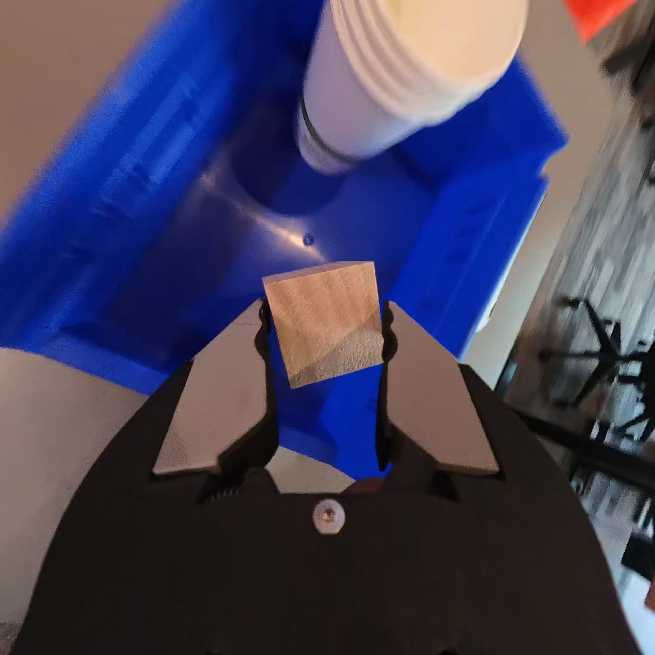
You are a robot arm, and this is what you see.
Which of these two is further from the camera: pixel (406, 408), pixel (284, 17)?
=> Pixel (284, 17) is more distant.
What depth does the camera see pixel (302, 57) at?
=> Looks like 0.219 m.
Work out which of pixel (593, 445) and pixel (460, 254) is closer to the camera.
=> It looks like pixel (460, 254) is nearer.
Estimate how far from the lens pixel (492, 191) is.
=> 0.228 m or so.
